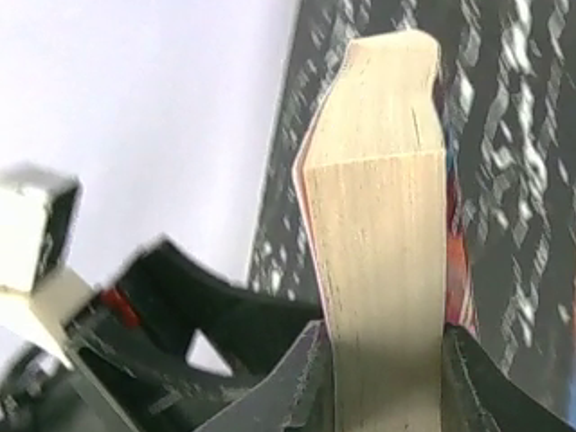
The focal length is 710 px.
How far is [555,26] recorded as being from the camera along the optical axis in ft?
1.58

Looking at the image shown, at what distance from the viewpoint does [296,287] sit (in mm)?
737

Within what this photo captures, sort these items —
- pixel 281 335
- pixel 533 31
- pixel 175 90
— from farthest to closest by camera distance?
pixel 175 90 > pixel 533 31 > pixel 281 335

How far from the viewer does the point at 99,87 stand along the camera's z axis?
0.86 meters

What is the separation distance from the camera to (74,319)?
293mm

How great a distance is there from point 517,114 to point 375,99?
389mm

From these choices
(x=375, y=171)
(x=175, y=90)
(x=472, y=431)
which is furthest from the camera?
(x=175, y=90)

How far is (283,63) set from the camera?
0.88m

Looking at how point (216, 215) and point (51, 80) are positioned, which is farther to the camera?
point (216, 215)

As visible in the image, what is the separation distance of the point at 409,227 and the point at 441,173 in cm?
1.1

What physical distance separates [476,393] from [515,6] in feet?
1.61

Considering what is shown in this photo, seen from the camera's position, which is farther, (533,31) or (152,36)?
(152,36)

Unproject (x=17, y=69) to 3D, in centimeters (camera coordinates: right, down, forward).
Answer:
(-28.8, -15.7, 81.7)

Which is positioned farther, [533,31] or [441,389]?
[533,31]

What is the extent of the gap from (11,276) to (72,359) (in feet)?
0.19

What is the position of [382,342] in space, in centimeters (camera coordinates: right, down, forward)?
(1.8, 2.4, 13.1)

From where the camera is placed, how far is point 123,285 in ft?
1.06

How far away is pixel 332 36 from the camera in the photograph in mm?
781

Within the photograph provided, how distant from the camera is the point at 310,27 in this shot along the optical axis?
0.83 m

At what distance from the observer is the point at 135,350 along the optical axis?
0.834 feet

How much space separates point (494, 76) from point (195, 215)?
1.562ft

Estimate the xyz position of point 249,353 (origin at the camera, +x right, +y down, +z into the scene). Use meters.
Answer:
(-0.019, 0.070, 0.361)

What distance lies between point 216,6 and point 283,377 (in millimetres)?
866
